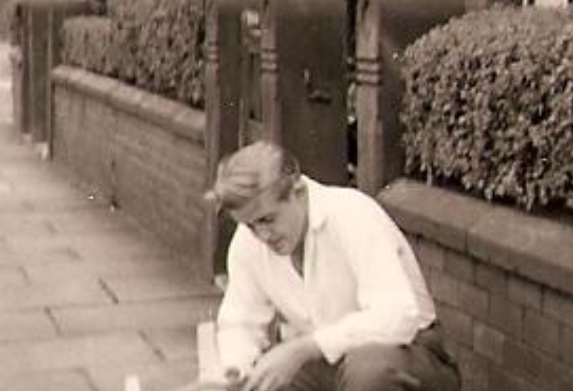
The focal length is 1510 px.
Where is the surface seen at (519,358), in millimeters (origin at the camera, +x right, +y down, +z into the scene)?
(739, 517, 4819)

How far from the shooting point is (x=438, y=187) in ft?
19.0

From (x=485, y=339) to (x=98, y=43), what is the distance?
31.0ft

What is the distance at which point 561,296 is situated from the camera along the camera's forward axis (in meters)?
4.53

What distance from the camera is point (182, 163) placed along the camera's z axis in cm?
990

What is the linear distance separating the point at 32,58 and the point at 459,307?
1367 centimetres

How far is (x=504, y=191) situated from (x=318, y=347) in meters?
1.10

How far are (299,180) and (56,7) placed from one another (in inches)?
523

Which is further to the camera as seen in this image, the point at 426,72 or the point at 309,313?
the point at 426,72

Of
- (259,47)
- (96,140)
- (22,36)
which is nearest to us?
(259,47)

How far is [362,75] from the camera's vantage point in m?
6.14

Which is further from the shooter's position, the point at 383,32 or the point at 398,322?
the point at 383,32

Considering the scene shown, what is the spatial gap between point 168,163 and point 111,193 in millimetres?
2358

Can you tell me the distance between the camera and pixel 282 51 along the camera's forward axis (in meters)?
7.38

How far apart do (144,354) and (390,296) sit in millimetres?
3274

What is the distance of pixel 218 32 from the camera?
889 cm

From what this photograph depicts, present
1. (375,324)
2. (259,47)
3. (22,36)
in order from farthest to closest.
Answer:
(22,36) > (259,47) > (375,324)

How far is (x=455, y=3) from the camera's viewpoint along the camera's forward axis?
6.23 m

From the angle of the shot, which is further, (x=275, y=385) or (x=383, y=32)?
(x=383, y=32)

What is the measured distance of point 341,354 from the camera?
4.37 meters

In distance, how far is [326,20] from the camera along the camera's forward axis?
739 centimetres

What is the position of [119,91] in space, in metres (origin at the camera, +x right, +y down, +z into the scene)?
(-1.35, -0.84, 12.15)

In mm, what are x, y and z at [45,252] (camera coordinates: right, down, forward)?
(-1664, 394, 10410)
